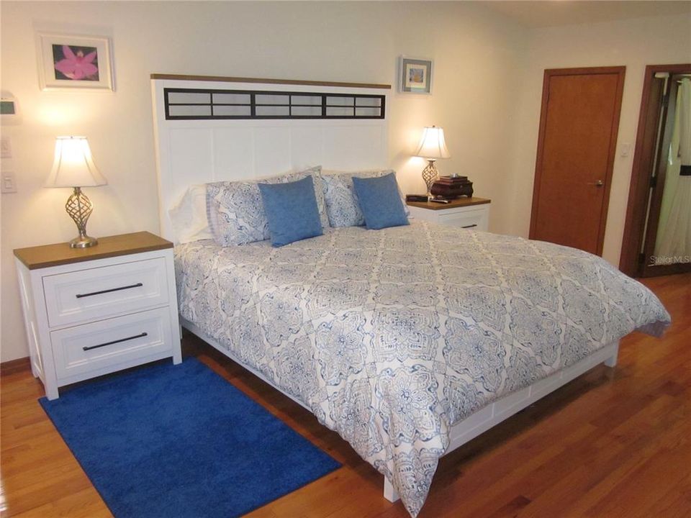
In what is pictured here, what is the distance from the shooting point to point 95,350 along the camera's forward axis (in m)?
2.91

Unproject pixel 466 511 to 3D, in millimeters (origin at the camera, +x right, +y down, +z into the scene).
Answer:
(446, 927, 2057)

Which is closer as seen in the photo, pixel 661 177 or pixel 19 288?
pixel 19 288

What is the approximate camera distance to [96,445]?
7.95 ft

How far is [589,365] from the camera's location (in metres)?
3.01

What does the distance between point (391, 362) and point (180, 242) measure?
1.91m

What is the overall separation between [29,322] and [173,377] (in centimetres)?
80

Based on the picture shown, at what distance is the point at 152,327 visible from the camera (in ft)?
10.1

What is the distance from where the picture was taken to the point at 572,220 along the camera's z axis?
535 centimetres

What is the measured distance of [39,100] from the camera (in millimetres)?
2918

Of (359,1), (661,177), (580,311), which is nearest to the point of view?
(580,311)

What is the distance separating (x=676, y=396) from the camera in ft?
9.51

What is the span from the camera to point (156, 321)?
3.08 m

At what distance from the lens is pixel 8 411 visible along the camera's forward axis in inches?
106

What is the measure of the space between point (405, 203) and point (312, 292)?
219 centimetres

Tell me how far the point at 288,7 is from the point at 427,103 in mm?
1519

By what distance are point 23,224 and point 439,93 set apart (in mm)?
3353

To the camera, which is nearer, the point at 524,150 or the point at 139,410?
the point at 139,410

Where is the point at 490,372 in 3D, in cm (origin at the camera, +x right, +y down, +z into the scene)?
(56, 43, 214)

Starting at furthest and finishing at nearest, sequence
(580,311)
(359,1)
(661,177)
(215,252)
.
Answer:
(661,177)
(359,1)
(215,252)
(580,311)

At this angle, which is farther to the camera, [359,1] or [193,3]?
[359,1]

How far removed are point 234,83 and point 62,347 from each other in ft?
6.07

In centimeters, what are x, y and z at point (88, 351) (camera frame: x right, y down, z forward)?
(-133, 48, 288)
